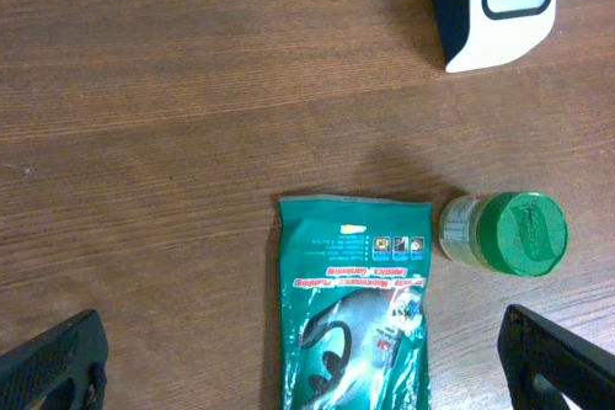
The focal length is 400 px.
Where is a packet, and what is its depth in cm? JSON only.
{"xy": [357, 239], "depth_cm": 34.0}
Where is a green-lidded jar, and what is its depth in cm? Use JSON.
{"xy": [502, 230], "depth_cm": 30.0}
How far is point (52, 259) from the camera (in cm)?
30.2
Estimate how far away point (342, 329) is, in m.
0.335
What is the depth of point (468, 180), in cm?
39.1
